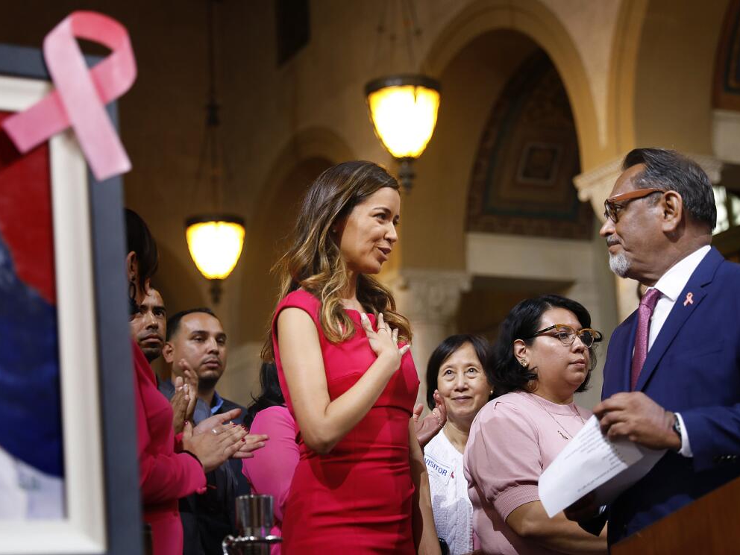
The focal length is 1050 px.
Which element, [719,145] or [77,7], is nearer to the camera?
[719,145]

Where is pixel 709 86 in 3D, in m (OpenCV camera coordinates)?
(2.47, -1.39, 7.64)

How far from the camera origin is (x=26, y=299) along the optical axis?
135 cm

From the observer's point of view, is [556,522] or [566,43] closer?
[556,522]

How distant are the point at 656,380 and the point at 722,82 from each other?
5.98 meters

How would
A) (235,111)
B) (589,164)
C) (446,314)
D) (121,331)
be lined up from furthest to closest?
(235,111)
(446,314)
(589,164)
(121,331)

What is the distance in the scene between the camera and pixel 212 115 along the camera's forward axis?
1432 centimetres

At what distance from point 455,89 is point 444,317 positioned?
7.08ft

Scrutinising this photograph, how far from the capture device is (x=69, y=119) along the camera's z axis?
1391 millimetres

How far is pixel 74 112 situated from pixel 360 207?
133 cm

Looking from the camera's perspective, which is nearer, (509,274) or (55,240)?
(55,240)

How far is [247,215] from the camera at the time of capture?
13.6 m

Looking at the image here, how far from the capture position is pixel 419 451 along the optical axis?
2.80m

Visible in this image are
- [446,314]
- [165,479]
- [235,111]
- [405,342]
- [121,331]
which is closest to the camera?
[121,331]

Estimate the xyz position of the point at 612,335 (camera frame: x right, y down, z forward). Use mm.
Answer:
(636, 151, 2746)

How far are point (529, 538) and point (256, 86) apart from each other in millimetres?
11313

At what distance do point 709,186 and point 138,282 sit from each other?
59.3 inches

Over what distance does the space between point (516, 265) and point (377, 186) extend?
7.92 m

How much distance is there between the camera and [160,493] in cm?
234

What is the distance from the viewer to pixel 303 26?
42.6 feet

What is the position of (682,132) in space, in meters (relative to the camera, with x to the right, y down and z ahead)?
(2.23, -1.03, 7.47)

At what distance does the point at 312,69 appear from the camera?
40.6 ft

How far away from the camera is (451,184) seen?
33.1ft
